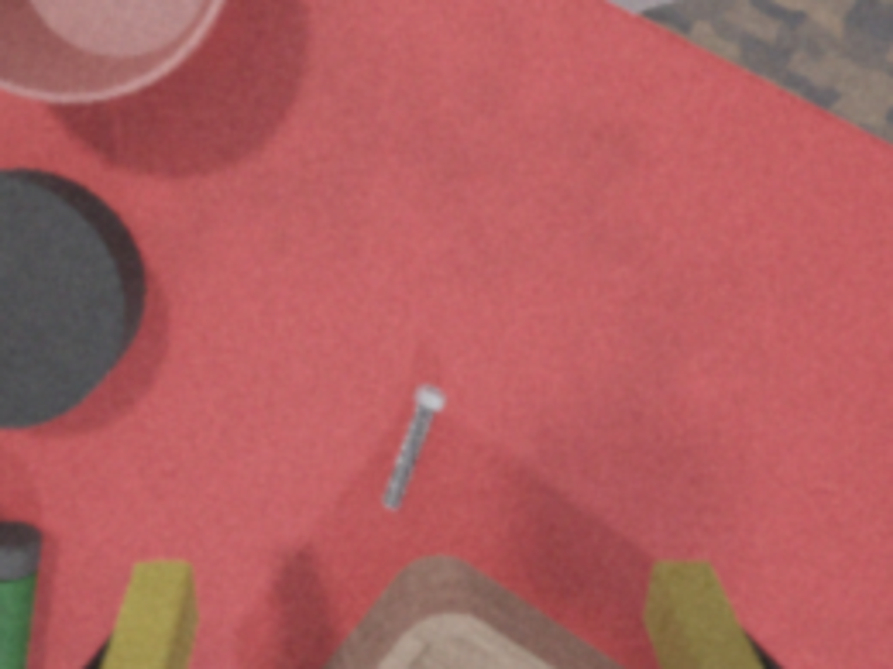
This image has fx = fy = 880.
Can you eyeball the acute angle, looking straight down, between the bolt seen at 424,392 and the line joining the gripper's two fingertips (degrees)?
71°

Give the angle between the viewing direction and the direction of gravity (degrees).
16°

